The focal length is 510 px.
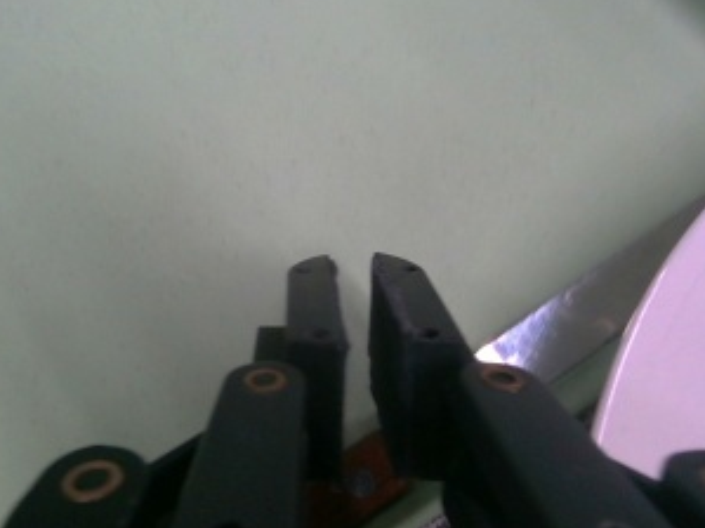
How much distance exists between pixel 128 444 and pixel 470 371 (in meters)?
0.092

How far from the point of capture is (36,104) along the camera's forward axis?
138 millimetres

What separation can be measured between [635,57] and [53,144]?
0.516ft

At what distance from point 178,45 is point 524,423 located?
0.132 m

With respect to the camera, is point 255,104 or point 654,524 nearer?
point 654,524

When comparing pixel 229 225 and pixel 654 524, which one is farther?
pixel 229 225

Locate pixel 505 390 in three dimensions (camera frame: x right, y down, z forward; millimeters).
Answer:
(20, 17, 69)

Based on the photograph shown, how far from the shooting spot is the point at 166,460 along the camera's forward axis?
0.212ft

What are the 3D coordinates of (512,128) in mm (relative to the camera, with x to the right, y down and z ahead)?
(41, -35, 136)

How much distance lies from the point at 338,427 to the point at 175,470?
25 mm

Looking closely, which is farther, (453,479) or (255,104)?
(255,104)

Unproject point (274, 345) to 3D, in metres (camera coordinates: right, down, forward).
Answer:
(-0.013, 0.014, 0.085)

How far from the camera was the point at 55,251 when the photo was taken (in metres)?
0.131

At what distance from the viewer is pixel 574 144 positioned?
0.443ft

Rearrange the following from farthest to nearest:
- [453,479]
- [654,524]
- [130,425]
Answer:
[130,425], [453,479], [654,524]

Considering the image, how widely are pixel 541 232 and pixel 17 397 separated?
0.458 ft

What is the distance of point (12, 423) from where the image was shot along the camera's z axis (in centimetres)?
12.3

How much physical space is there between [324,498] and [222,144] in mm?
91

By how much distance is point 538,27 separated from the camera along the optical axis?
0.141 metres

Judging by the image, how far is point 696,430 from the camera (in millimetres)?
97

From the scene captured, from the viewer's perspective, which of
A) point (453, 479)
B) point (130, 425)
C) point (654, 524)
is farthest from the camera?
point (130, 425)

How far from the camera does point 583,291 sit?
0.421ft

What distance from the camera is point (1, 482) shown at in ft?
0.396
